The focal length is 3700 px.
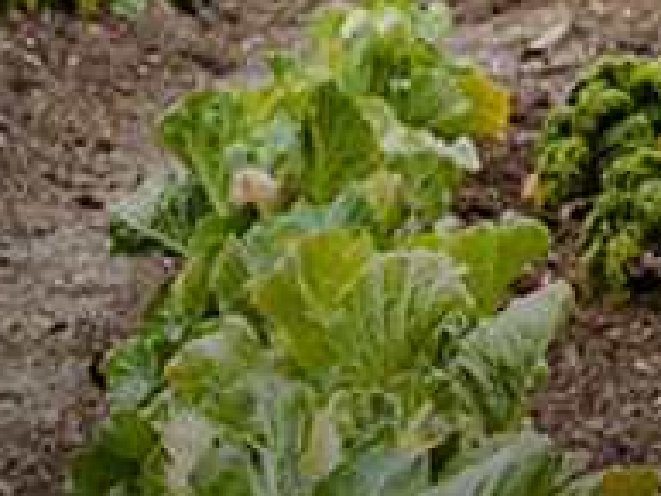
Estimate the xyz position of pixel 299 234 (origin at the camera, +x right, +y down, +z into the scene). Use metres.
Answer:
(-0.03, -0.01, 4.03)

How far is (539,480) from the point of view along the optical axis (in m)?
3.03

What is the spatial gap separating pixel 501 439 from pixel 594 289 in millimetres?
1658

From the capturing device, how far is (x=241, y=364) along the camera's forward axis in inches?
141

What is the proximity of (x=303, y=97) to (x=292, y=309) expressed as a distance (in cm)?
178

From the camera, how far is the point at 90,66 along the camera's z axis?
8.17 m

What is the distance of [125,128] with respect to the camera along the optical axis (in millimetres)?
7531

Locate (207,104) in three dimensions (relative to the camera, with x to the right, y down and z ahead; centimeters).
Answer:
(-17, -20, 509)

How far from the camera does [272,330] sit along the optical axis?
12.6 ft

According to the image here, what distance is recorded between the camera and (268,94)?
5.62 metres

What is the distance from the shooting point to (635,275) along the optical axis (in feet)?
16.0

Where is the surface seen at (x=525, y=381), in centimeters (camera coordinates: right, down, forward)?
(18, 13, 351)

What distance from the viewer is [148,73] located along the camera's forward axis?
8.35 meters

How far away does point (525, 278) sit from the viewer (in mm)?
5269
